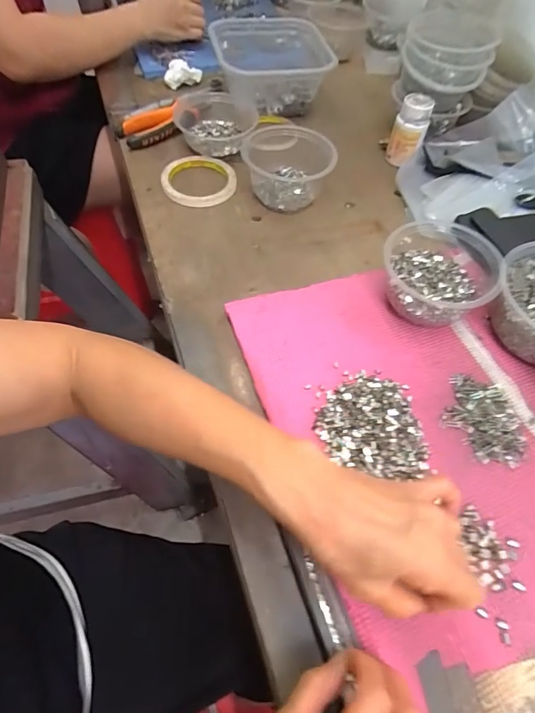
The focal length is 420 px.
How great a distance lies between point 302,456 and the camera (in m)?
0.268

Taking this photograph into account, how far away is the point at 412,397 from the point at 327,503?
183mm

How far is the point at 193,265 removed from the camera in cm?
49.1

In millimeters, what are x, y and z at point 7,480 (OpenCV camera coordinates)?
(-641, 305, 1043)

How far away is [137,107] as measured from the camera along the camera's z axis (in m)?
0.621

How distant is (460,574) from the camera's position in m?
0.243

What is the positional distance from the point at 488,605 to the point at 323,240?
401 mm

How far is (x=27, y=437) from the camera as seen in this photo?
3.562 feet

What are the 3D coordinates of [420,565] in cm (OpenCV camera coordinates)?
(8.6, 11.7, 23.8)

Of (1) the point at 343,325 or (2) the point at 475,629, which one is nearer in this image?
(2) the point at 475,629

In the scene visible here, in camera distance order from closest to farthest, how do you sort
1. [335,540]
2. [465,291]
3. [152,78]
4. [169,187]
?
[335,540], [465,291], [169,187], [152,78]

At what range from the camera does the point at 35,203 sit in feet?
2.061

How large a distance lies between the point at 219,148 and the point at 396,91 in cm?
26.8

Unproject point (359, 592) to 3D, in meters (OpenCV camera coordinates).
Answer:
(0.055, 0.142, 0.255)

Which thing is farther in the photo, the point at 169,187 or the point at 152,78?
the point at 152,78

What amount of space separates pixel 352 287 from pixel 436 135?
32.7 centimetres

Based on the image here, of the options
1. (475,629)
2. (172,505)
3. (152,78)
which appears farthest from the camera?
(172,505)

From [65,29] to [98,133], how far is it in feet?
0.672

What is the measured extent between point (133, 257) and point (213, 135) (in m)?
0.733

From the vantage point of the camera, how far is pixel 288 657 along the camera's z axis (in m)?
0.298

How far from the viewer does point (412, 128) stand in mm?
563

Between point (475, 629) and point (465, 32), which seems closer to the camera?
point (475, 629)

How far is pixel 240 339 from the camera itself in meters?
0.425
